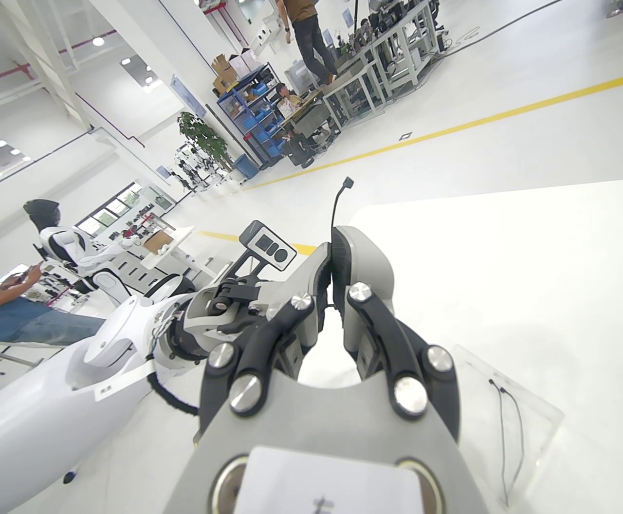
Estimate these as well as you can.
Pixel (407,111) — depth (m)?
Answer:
~2.9 m
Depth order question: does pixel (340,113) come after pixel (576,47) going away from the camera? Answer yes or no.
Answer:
yes
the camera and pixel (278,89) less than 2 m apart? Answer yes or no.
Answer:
no
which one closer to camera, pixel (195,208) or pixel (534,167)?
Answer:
pixel (534,167)
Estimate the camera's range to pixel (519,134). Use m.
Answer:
~1.5 m
